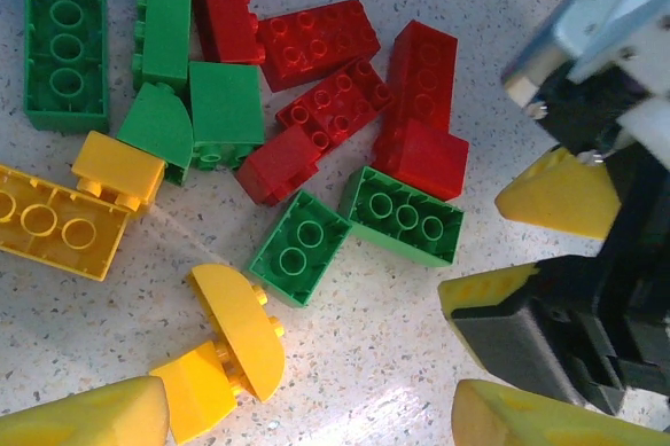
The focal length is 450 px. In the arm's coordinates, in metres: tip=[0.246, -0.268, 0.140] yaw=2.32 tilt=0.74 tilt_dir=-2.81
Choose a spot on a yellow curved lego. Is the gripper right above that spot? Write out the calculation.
Yellow curved lego: at (236, 328)
Where the gripper would land: (221, 362)
Offset right in the image ≈ 0.003 m
Offset up in the image ≈ 0.015 m
Image right, in the arm's axes = (cos(yaw), sin(yaw)) = (cos(2.32), sin(2.32)) = (-0.681, 0.732)
Image up, in the arm's axes = (-sin(yaw), cos(yaw)) = (-0.732, -0.681)
Move = offset right × image right + offset up × image up = 0.003 × (-0.681, 0.732) + 0.015 × (-0.732, -0.681) = (-0.013, -0.008) m
Target = tip + move = (0.246, -0.268) + (-0.013, -0.008) = (0.233, -0.276) m
Length of the move = √((-0.013)² + (-0.008)²) = 0.015 m
Lined up (within 0.02 m)? 0.015 < 0.02, so yes
